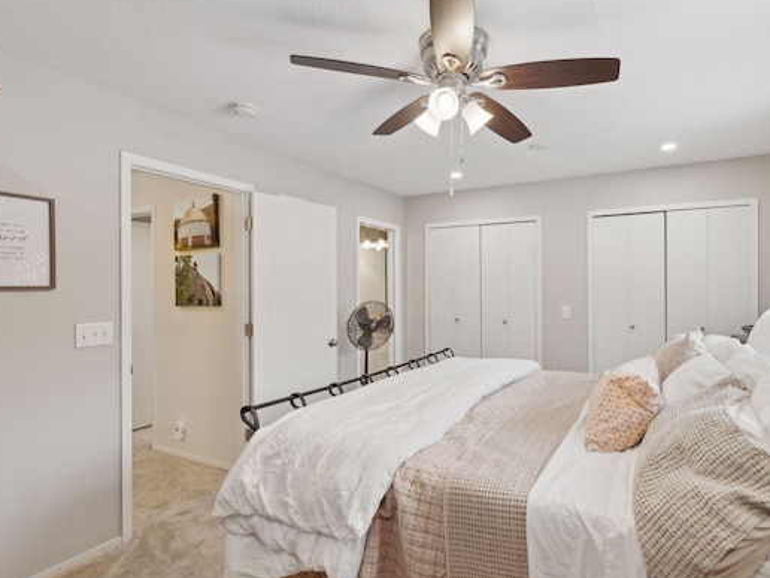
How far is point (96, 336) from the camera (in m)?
2.259
